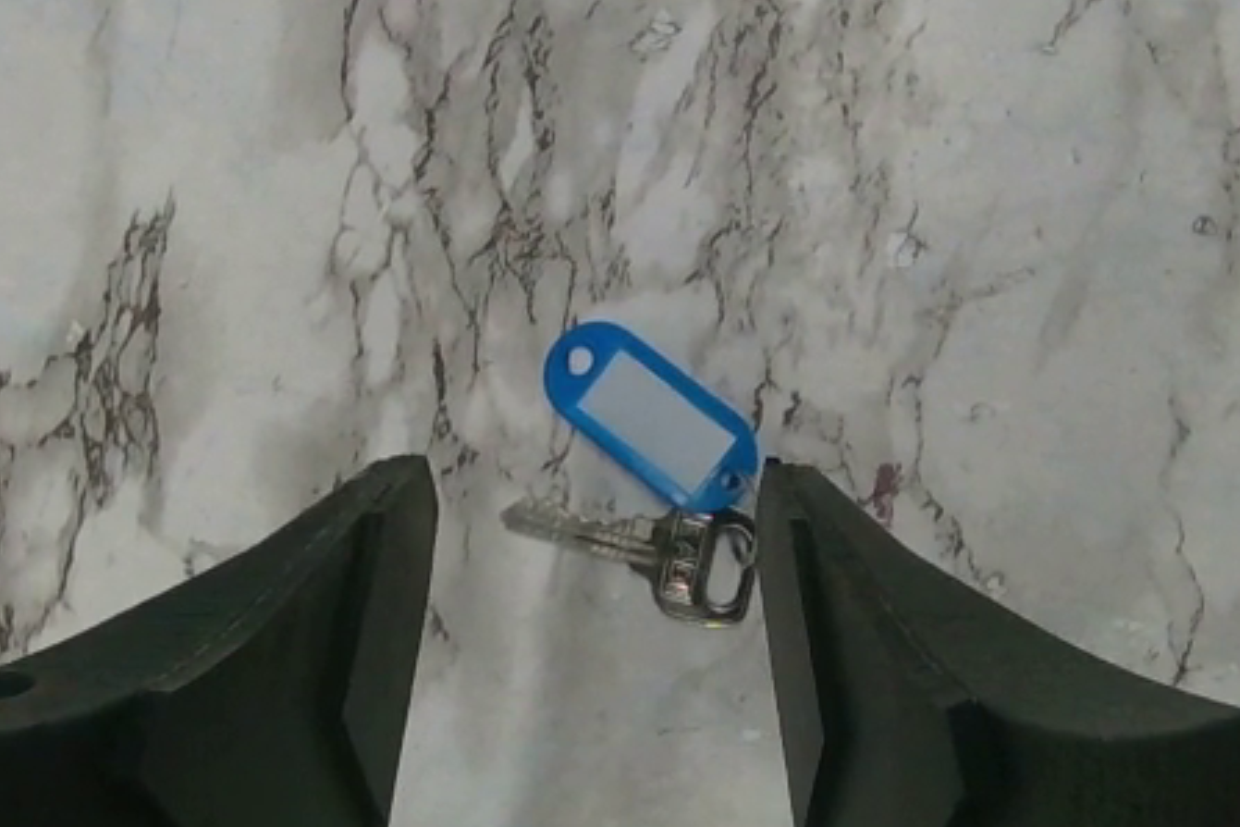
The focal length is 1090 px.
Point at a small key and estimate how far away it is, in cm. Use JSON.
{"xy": [672, 548], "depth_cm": 21.6}
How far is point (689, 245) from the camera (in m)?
0.22
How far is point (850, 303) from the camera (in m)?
0.22
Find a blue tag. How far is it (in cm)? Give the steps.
Pixel: (617, 389)
Edge pixels: (557, 341), (745, 492)
Apparent span = √((745 − 557)² + (492 − 341)²) = 241 px
Actual span ≈ 4.9 cm
Distance = focal length × actual span / apparent span = 1090 × 4.9 / 241 = 22.2 cm
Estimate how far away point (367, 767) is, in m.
0.12
